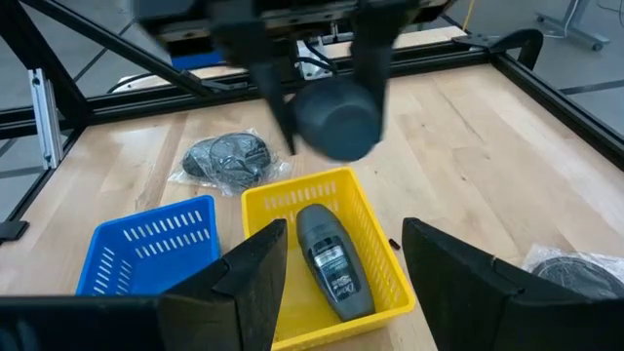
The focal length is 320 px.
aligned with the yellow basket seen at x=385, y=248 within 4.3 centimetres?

No

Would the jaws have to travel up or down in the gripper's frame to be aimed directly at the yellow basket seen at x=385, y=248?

Down.

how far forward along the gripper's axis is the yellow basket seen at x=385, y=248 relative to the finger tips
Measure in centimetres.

Approximately 11.9 centimetres.

